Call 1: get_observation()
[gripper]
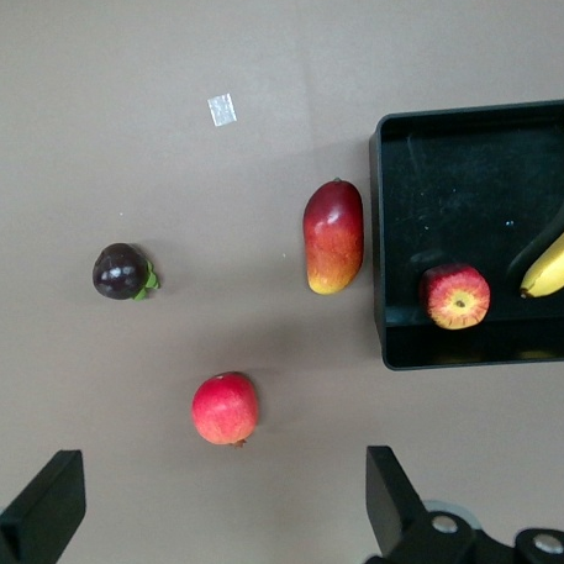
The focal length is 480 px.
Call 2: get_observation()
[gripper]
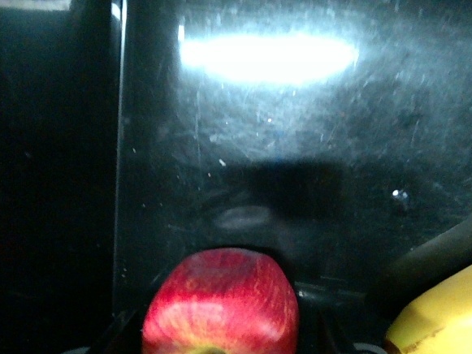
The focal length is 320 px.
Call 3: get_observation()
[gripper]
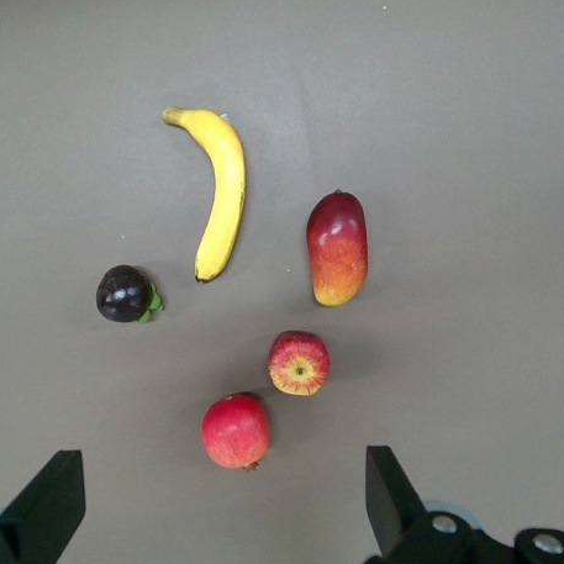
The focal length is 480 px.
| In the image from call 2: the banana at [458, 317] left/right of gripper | Right. |
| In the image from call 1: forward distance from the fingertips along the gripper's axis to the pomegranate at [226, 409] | 36 centimetres. |
